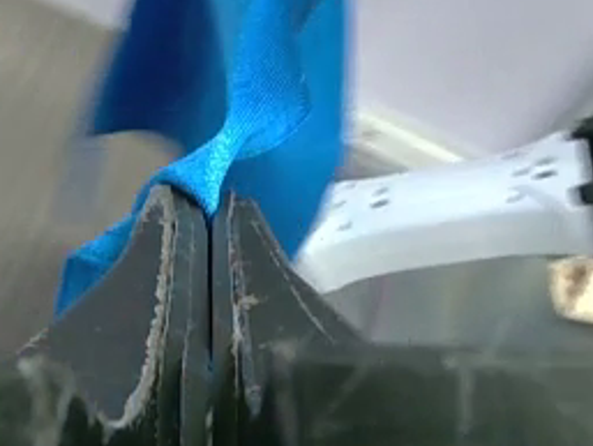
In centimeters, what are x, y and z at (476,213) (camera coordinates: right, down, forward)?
(10.5, -0.7, 54.9)

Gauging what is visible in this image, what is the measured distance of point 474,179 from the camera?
1.839ft

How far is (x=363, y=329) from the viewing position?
80.1cm

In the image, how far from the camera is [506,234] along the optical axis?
0.552 meters

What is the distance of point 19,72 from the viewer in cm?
79.4

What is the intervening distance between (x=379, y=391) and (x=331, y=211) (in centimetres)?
57.1

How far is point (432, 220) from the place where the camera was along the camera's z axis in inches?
22.10

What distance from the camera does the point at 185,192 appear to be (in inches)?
5.52

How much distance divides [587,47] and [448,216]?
1.074 feet

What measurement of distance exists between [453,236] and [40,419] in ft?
1.773

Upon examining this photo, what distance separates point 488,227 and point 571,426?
1.730 feet

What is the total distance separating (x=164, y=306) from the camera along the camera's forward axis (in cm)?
9.5

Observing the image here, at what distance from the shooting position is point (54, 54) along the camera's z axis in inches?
32.39

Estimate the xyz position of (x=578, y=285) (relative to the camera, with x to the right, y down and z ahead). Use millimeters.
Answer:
(268, 57, 905)

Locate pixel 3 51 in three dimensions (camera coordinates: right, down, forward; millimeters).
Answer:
(-268, -155, 800)

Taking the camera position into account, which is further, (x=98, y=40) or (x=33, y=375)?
(x=98, y=40)

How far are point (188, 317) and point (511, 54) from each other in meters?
0.776

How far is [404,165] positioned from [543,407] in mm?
889

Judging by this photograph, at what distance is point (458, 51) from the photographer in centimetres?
83.6

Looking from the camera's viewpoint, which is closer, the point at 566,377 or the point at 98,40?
the point at 566,377
